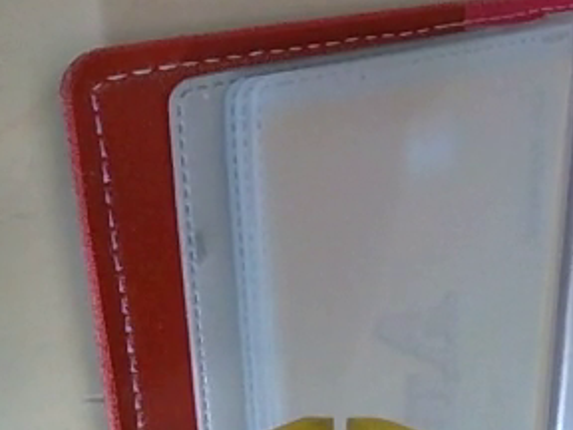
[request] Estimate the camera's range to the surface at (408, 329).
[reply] 12.4 centimeters
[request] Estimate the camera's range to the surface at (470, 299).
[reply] 12.8 centimeters
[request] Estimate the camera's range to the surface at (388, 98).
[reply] 10.7 centimeters
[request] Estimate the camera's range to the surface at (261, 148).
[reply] 9.9 centimeters
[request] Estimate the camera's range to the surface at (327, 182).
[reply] 10.7 centimeters
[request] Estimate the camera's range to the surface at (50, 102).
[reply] 9.4 centimeters
